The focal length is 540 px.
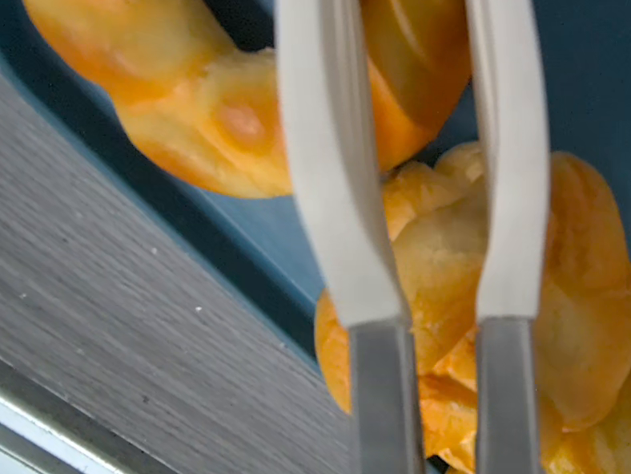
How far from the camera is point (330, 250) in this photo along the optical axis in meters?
0.073

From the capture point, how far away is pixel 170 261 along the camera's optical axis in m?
0.190

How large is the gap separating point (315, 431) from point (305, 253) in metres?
0.069

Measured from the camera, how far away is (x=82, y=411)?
0.215 meters

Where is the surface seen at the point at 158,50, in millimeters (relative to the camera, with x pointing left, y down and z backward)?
(32, -38, -132)

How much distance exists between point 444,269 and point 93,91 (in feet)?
0.359

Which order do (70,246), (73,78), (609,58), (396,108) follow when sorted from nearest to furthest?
(396,108) < (609,58) < (73,78) < (70,246)

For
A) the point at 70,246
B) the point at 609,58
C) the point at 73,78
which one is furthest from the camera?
the point at 70,246

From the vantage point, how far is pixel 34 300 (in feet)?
0.665

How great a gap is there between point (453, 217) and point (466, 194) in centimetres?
1.1

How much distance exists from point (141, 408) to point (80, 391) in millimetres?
20

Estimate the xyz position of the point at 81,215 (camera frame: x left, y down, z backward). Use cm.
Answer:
(6.7, -0.6, -18.9)

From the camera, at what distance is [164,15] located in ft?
0.428

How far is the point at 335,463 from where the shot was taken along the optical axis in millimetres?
207

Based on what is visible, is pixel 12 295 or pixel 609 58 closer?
pixel 609 58

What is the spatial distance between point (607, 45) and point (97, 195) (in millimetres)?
155

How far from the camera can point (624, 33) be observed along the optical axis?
133mm

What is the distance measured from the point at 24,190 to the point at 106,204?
0.074 ft

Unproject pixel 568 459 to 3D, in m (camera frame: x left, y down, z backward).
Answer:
(-0.074, 0.062, -0.145)

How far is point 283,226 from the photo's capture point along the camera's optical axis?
0.173 m

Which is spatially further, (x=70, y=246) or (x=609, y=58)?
(x=70, y=246)

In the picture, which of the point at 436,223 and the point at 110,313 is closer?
the point at 436,223

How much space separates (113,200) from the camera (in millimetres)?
186
